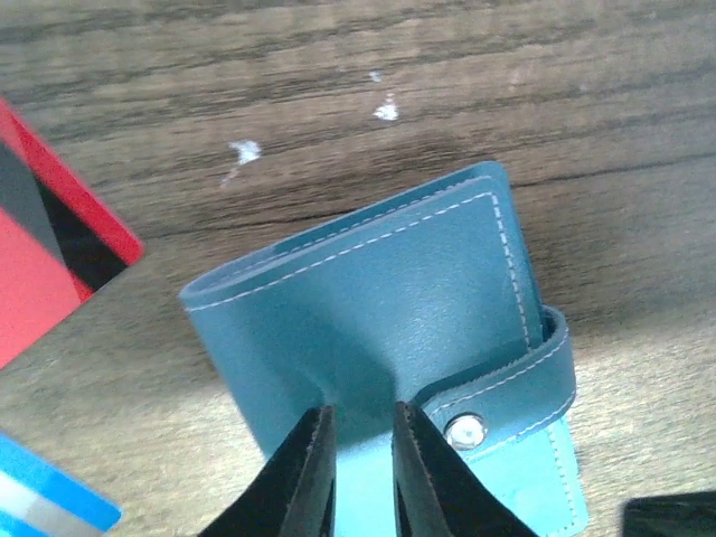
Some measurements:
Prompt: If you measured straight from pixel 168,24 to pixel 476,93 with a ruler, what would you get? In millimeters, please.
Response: 68 mm.

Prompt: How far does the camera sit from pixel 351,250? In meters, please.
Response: 0.087 m.

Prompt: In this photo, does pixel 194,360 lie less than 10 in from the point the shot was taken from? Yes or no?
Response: Yes.

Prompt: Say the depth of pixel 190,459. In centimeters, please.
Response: 11.7 cm.

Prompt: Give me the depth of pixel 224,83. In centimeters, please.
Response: 9.3 cm.

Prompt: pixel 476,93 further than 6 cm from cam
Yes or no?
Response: Yes.

